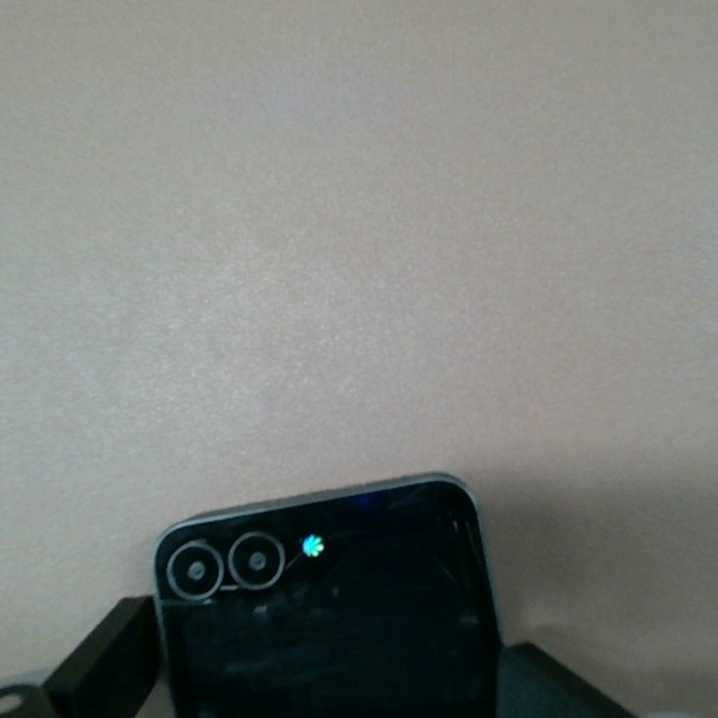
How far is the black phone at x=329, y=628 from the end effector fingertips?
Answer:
about 0.03 meters
